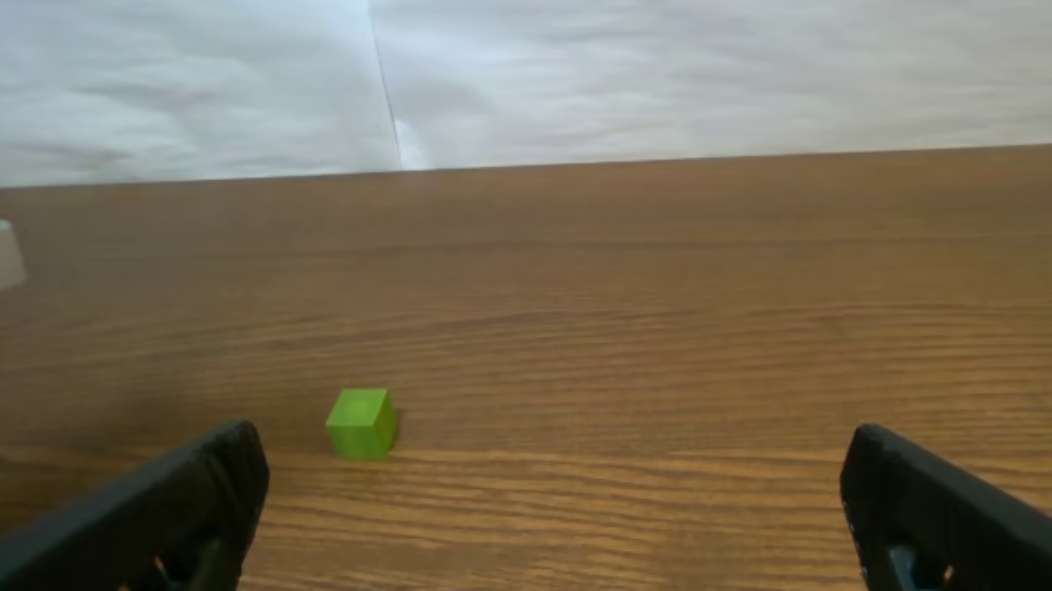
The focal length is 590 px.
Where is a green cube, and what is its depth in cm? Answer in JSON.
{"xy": [361, 423], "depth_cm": 30.7}
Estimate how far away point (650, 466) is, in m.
0.30
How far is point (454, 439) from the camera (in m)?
0.33
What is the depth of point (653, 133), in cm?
61.2
